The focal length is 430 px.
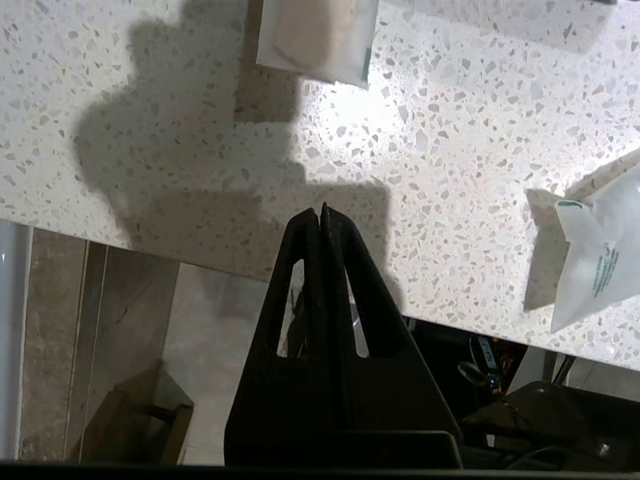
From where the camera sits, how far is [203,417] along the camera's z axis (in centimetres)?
129.9

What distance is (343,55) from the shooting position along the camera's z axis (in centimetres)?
12.7

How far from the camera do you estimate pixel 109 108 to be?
0.179 metres

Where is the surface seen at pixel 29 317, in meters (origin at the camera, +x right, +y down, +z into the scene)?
(-0.340, 0.091, 0.476)

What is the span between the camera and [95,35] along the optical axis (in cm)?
17.0

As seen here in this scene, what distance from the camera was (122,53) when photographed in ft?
0.566

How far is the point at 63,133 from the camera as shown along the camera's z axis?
181 millimetres

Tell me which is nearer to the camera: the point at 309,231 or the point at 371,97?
the point at 309,231

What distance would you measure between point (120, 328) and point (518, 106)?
0.699 metres

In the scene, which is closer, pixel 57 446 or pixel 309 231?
pixel 309 231

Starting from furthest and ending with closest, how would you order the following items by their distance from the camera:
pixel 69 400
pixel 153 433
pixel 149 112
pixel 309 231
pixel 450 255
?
1. pixel 153 433
2. pixel 69 400
3. pixel 450 255
4. pixel 149 112
5. pixel 309 231

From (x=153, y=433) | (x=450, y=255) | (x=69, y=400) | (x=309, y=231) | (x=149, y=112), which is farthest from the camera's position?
(x=153, y=433)

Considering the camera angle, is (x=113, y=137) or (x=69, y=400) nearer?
(x=113, y=137)

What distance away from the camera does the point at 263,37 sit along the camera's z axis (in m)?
0.123

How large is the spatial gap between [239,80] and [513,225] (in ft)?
0.458

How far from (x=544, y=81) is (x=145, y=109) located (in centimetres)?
16.9

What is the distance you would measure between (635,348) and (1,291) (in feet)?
1.825

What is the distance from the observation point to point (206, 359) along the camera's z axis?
4.003 feet

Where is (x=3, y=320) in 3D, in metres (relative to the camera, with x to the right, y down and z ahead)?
(-0.361, 0.091, 0.459)

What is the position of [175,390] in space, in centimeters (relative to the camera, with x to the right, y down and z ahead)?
(-43.6, 45.2, 125.8)

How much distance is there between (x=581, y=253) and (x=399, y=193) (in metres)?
0.076

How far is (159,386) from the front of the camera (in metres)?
1.252

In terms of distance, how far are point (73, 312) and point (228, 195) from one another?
1.288 ft
